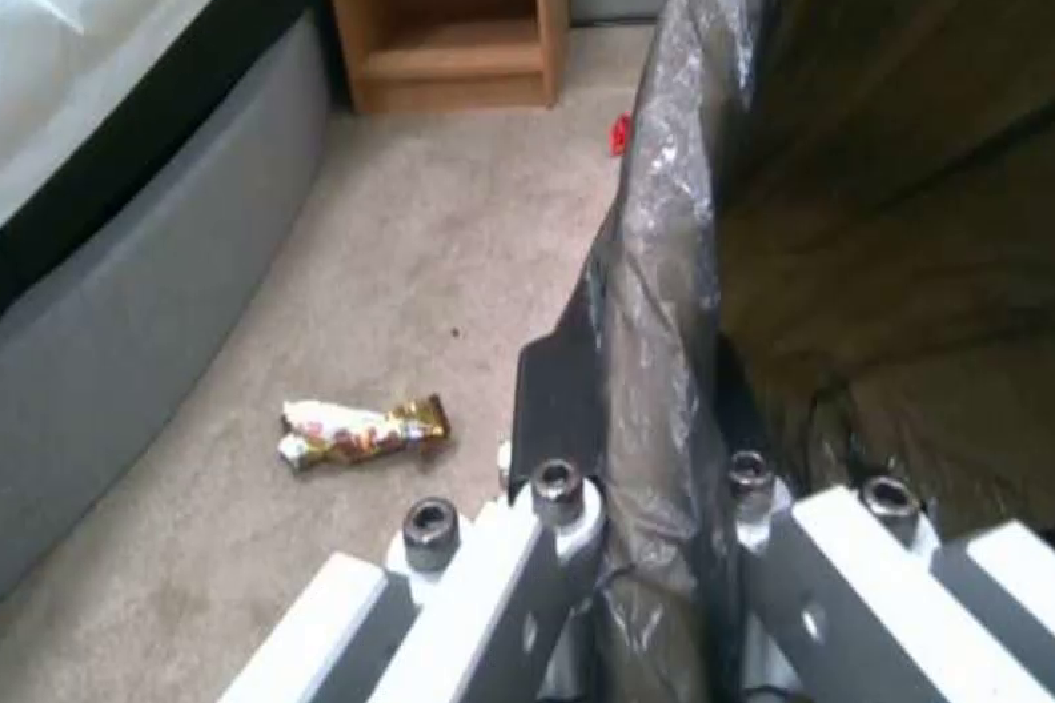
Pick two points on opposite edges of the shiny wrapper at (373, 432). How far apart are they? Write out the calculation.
Actual span ~ 18.0 cm
Edge pixels: (286, 436), (450, 429)
Apparent span = sqrt((450 - 286)**2 + (436 - 429)**2) = 164 px
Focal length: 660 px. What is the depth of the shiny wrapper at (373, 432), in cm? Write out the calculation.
Distance = focal length * actual span / apparent span = 660 * 18.0 / 164 = 72.4 cm
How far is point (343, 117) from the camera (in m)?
1.332
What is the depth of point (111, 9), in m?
0.689
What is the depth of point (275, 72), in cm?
103.2
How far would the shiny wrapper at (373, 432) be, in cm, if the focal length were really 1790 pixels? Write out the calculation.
Distance = focal length * actual span / apparent span = 1790 * 18.0 / 164 = 196.5 cm
